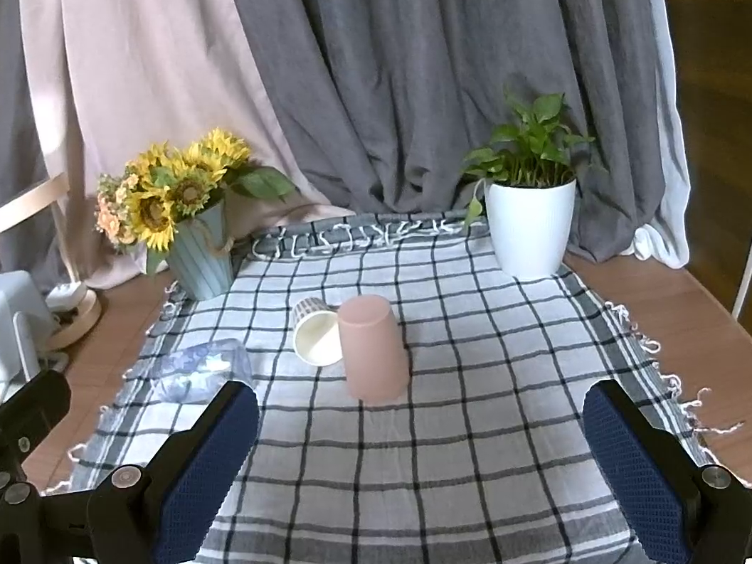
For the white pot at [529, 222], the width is five inches.
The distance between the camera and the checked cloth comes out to fourteen inches.
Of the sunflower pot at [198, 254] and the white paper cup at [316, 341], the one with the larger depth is the sunflower pot.
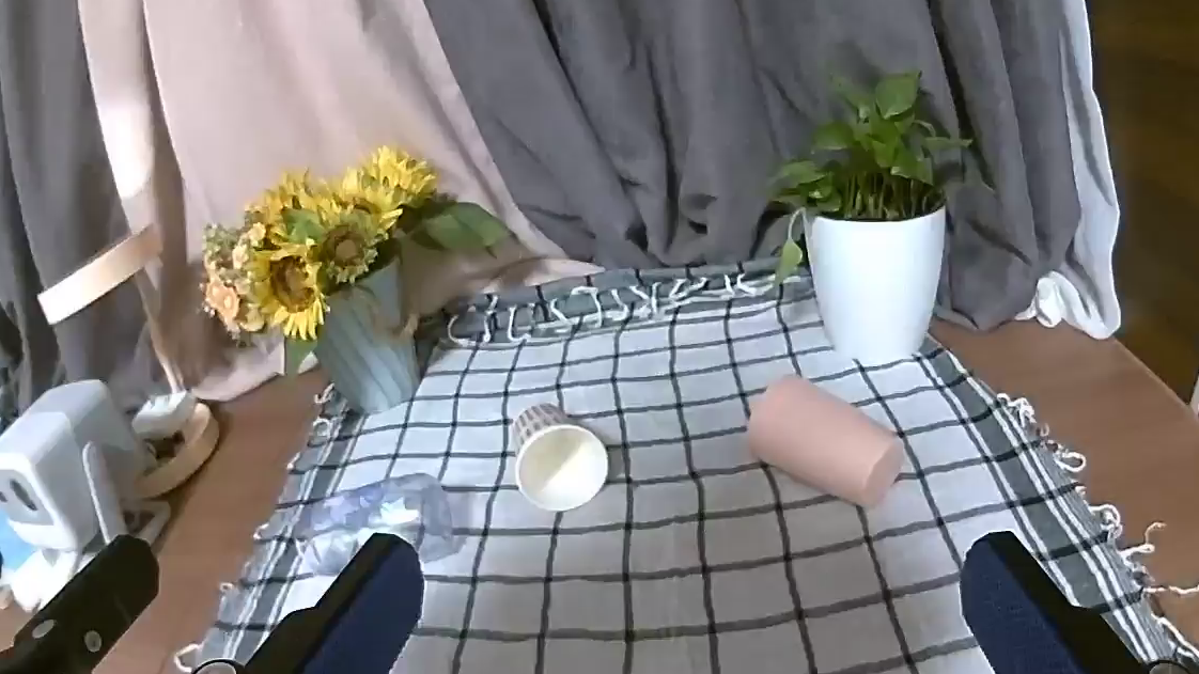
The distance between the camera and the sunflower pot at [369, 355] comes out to twenty-five inches.
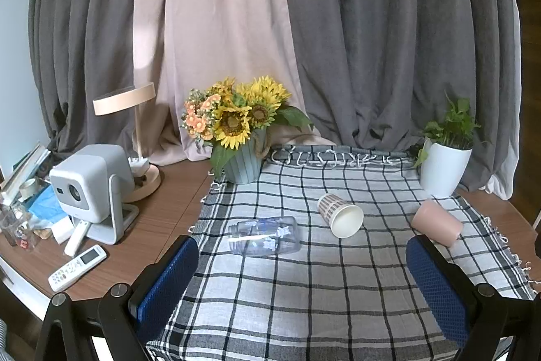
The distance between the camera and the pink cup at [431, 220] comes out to eighteen inches.
